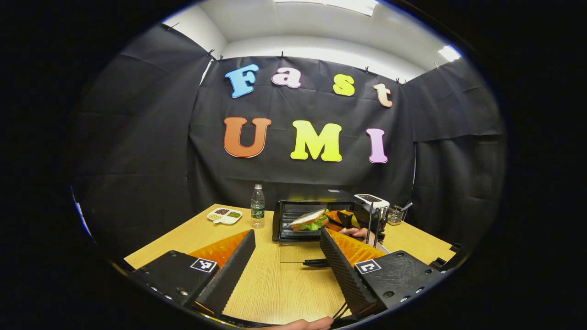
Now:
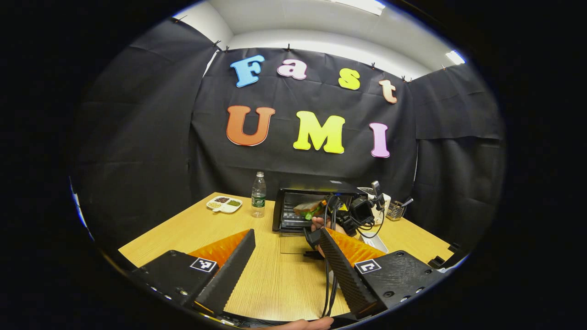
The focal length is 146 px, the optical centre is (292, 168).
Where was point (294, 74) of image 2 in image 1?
[289, 83]
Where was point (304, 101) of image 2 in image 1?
[299, 110]
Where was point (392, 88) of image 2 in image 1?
[387, 91]
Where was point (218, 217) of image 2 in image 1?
[219, 228]
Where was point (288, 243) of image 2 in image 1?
[288, 253]
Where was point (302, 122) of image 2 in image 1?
[299, 131]
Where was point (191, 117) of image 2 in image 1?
[189, 129]
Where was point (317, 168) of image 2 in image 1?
[315, 177]
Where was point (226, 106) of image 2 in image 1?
[223, 117]
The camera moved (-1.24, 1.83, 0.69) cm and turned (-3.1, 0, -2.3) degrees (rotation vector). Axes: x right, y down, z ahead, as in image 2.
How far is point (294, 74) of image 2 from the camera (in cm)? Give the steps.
Match in image 1: (289, 83)
Lens distortion: too large to triangulate
Depth by eye ≈ 86.5 cm
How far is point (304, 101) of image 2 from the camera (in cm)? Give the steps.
Match in image 1: (299, 110)
Lens distortion: too large to triangulate
Depth by eye ≈ 90.5 cm
